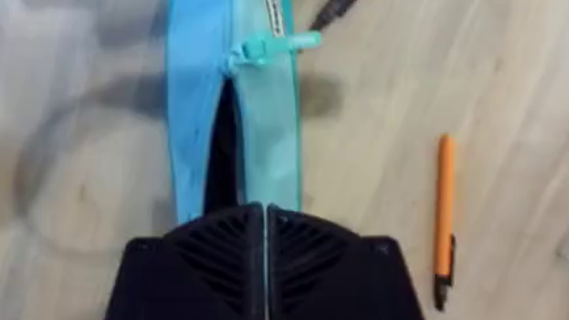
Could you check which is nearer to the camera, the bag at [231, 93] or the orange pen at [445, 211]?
It looks like the bag is nearer.
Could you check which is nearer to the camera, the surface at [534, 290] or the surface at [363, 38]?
It looks like the surface at [363, 38] is nearer.
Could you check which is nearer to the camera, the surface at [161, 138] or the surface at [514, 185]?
It looks like the surface at [161, 138] is nearer.
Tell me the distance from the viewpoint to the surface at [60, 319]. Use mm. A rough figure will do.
I'd estimate 357 mm.
